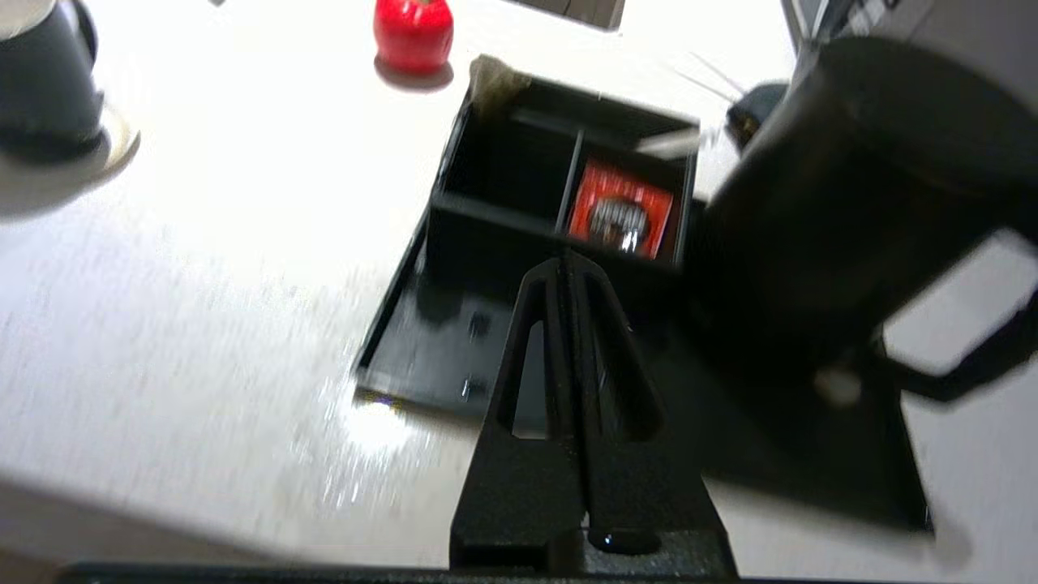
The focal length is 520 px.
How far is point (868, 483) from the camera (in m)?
0.32
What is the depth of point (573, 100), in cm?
36.4
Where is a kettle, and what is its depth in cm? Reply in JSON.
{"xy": [885, 173], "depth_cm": 23.3}
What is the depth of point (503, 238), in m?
0.32
